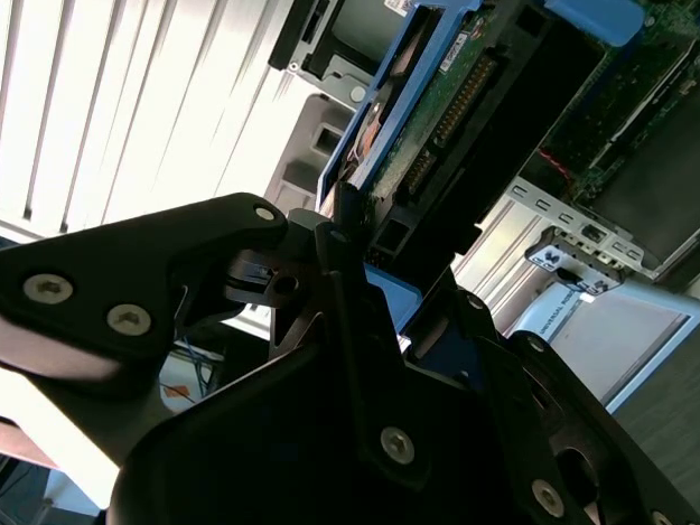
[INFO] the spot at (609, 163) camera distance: 45.7 cm
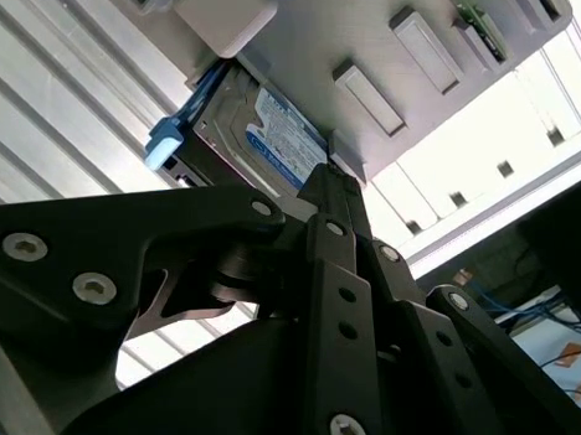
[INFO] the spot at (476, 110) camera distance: 33.9 cm
